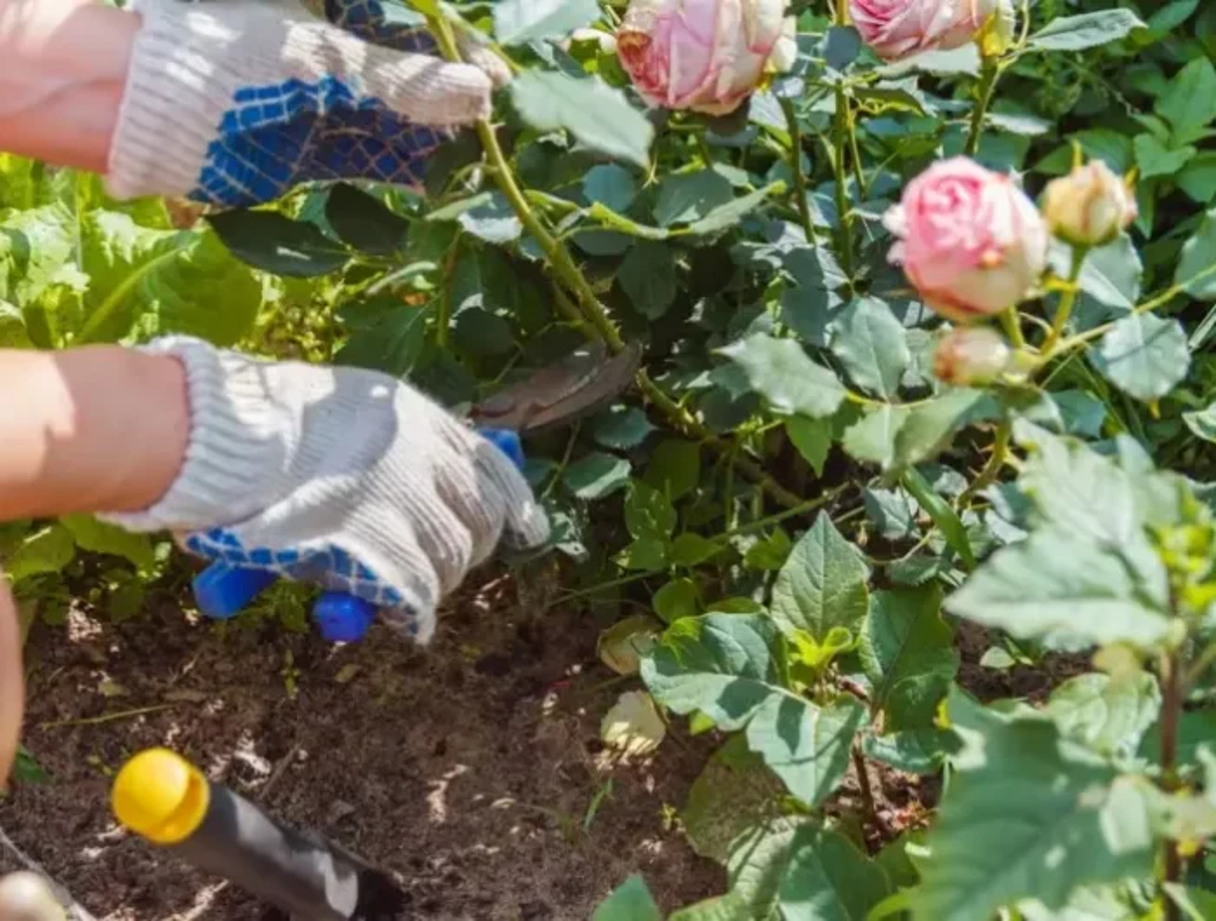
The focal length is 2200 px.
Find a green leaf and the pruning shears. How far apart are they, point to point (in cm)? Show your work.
Green leaf: at (1060, 593), depth ~ 69.6 cm
Pruning shears: at (499, 428), depth ~ 98.1 cm
Offset across the image ~ 20.0 cm
Depth offset = 98.1 - 69.6 = 28.5 cm
Straight-line distance = sqrt(offset across the image**2 + depth offset**2) = sqrt(20.0**2 + 28.5**2) = 34.8 cm
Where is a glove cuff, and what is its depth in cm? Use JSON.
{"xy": [219, 443], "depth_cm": 84.7}
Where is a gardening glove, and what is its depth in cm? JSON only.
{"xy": [336, 483], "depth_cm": 85.8}
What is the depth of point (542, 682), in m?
1.134
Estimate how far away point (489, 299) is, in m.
1.024
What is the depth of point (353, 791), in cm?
108.8
